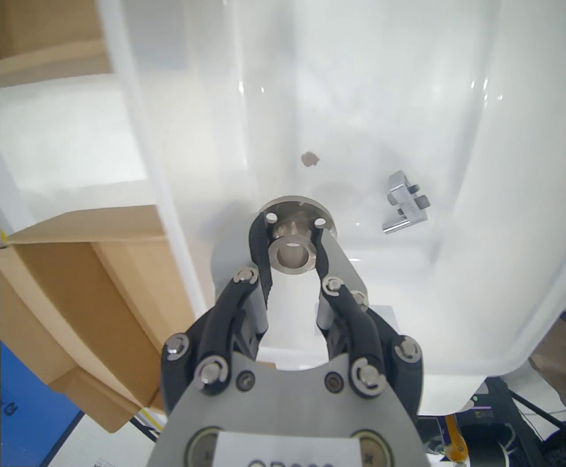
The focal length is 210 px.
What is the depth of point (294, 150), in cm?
16.3
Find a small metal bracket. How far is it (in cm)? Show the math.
Pixel: (411, 208)
Opposite edges: (389, 201), (427, 207)
Size in the image = √((427 - 389)² + (207 - 201)²) = 38 px
Real size ≈ 2.8 cm
Distance from the camera = focal length × real size / size in the image = 210 × 2.8 / 38 = 15.5 cm
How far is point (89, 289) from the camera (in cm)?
25.0
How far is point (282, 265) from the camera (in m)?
0.136
